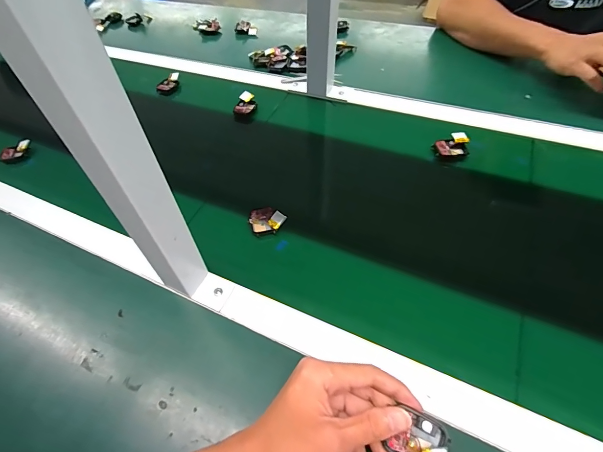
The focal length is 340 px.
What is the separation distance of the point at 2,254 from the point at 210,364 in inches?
13.77

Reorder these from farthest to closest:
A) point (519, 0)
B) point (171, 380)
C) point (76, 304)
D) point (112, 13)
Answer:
1. point (112, 13)
2. point (519, 0)
3. point (76, 304)
4. point (171, 380)

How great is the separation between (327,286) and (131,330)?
36.5 centimetres

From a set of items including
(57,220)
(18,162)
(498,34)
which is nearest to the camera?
(18,162)

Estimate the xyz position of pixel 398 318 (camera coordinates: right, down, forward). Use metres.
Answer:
(0.172, 0.168, 0.645)

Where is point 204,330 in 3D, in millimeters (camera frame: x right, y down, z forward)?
(-111, 118, 377)

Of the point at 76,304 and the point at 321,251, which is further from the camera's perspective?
the point at 321,251

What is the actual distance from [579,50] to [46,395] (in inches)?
33.13

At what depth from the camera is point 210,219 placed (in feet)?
1.676

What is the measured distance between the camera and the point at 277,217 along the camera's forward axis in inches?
17.63

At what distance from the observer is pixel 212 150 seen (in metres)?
0.656

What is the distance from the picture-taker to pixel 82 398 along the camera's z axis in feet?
1.075

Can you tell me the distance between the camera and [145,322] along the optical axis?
0.380 meters

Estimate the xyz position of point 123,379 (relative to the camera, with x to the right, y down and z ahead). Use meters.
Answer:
(-0.186, 0.159, 0.338)

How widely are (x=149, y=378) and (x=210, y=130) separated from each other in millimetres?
456

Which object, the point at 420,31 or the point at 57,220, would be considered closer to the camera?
the point at 420,31

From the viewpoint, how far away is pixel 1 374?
0.337 meters

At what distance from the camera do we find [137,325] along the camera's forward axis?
376mm

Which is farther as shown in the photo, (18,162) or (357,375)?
(18,162)

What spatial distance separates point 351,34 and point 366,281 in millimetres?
563

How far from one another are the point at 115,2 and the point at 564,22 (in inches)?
44.12

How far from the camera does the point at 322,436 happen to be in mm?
254

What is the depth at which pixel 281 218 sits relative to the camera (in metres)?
0.447
